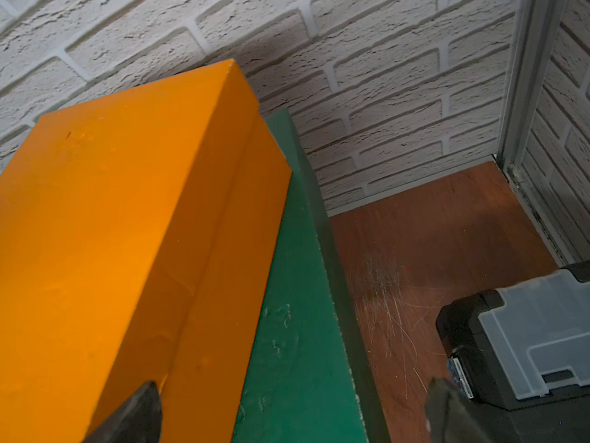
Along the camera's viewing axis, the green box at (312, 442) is 189 mm out.
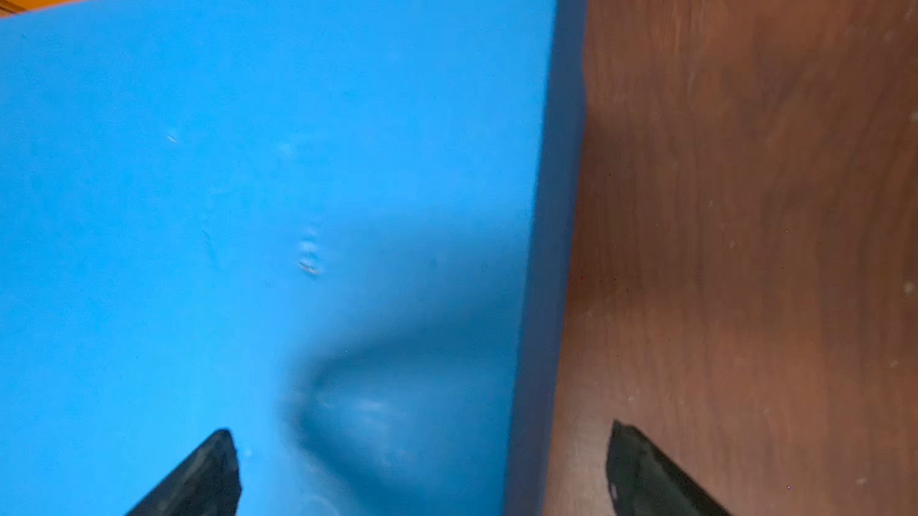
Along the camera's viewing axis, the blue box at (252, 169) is 120 mm out.
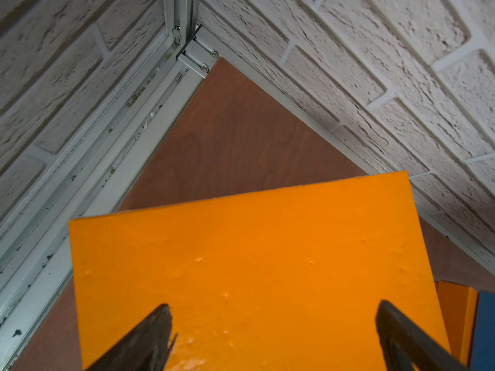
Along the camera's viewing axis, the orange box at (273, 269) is 175 mm out.
